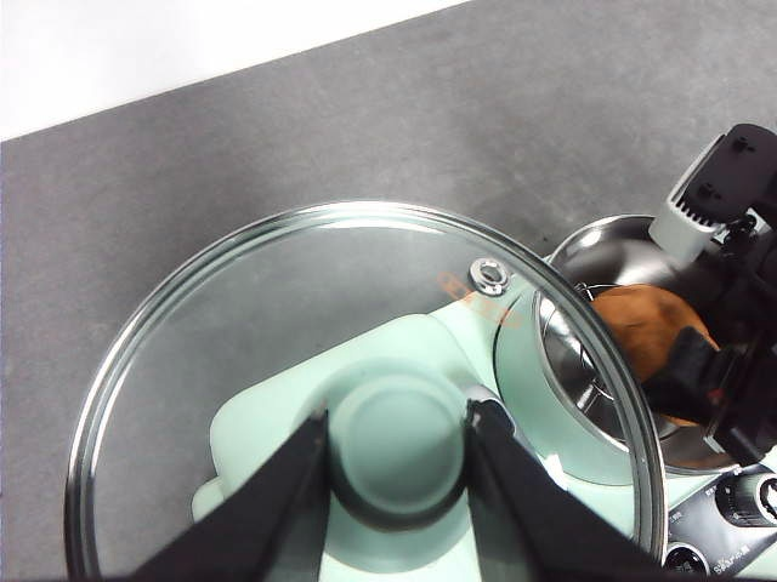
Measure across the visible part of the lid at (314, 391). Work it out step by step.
Real span ≈ 15.3 cm
Edges: (90, 391), (637, 391)
Apparent span = 637 − 90 = 547 px
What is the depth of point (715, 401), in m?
0.247
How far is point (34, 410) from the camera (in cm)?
39.2
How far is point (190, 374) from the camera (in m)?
0.417
